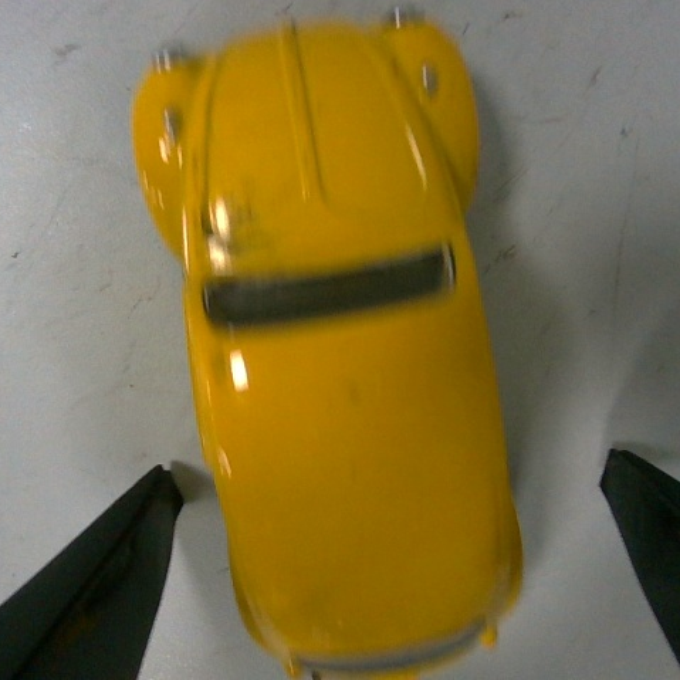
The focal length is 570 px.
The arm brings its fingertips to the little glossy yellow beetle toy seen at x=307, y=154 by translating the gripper one centimetre to the left, six centimetres up and zero centimetres back.
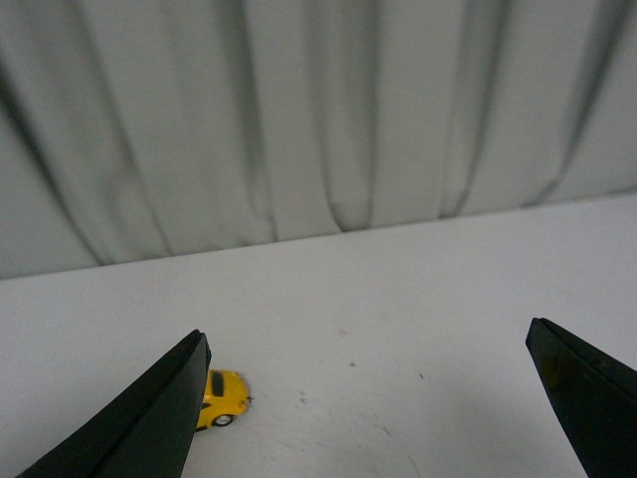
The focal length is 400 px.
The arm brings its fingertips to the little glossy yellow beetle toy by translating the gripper nine centimetres to the left, twenty-one centimetres down and fourteen centimetres forward.
